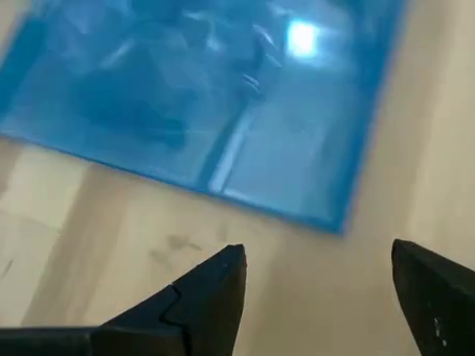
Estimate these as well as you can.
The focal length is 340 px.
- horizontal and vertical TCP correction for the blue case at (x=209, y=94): left: 4.3 centimetres, up: 4.5 centimetres
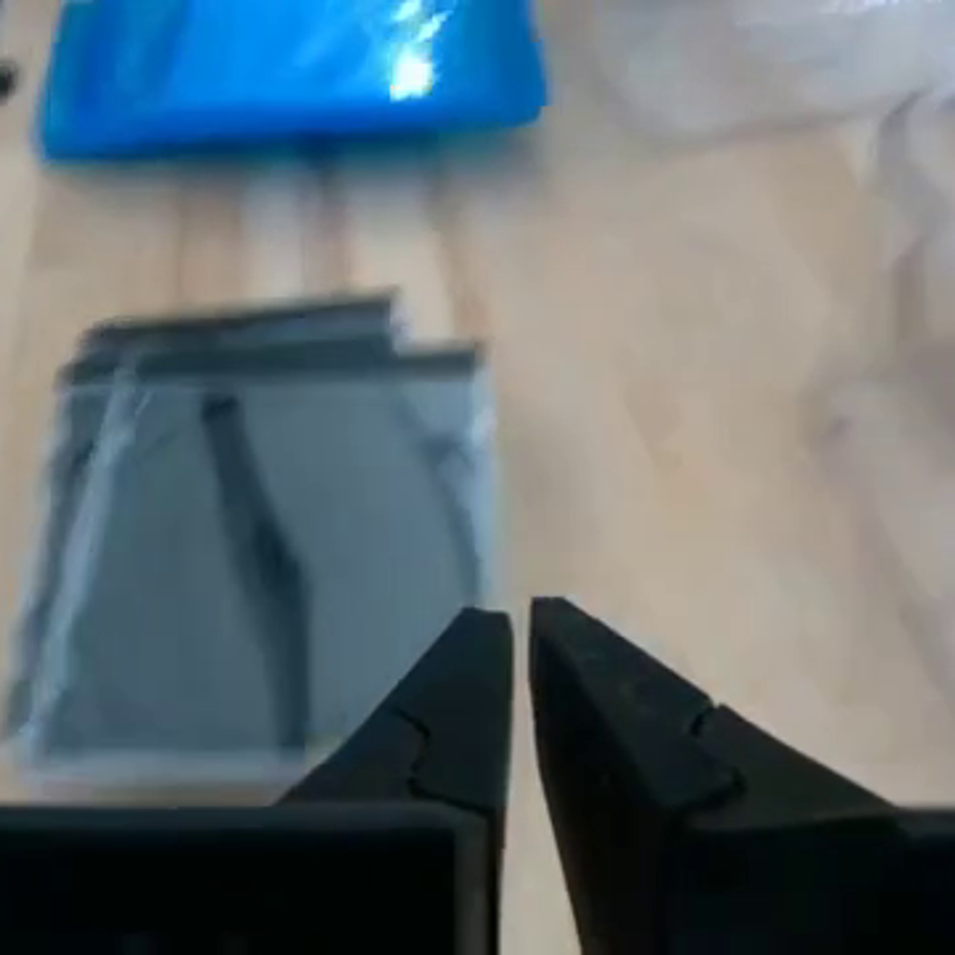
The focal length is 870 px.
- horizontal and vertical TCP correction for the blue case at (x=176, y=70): left: 13.5 centimetres, up: 9.5 centimetres
